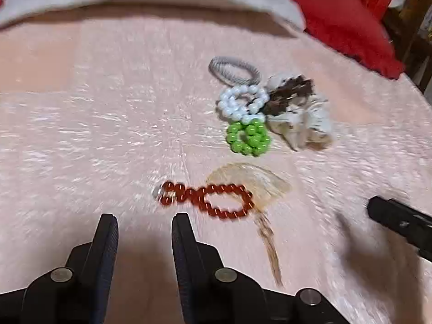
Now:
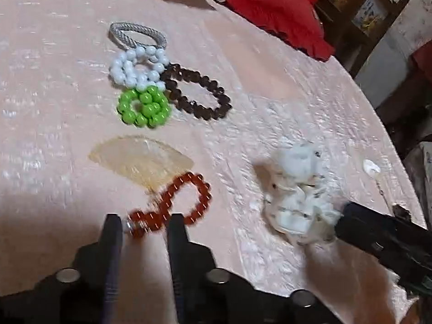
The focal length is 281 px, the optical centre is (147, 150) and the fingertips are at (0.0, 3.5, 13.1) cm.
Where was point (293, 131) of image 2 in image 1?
[370, 153]
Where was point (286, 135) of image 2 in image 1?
[365, 158]
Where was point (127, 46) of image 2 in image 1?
[229, 82]
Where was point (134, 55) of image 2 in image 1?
[238, 91]
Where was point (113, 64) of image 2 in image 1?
[220, 98]
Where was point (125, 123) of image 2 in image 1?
[233, 152]
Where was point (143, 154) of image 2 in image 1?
[250, 179]
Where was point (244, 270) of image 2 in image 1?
[328, 280]
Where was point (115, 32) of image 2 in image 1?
[216, 67]
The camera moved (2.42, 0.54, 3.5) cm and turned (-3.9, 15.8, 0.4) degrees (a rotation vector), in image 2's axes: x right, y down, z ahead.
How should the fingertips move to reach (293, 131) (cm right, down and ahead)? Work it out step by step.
In image 1: (370, 153)
Lens distortion: too large to triangulate
Estimated depth ≈ 28.8 cm
Right of the camera ≈ 16.6 cm
Down from the camera ≈ -2.2 cm
Offset = (right, down, depth) - fingertips = (16.6, -2.2, 28.8) - (0.0, 3.5, 13.1) = (16.6, -5.7, 15.7) cm
Between the fingers? no
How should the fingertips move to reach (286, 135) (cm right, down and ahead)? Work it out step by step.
In image 1: (365, 158)
Lens distortion: too large to triangulate
Estimated depth ≈ 27.8 cm
Right of the camera ≈ 15.1 cm
Down from the camera ≈ -1.7 cm
Offset = (right, down, depth) - fingertips = (15.1, -1.7, 27.8) - (0.0, 3.5, 13.1) = (15.1, -5.2, 14.7) cm
Between the fingers? no
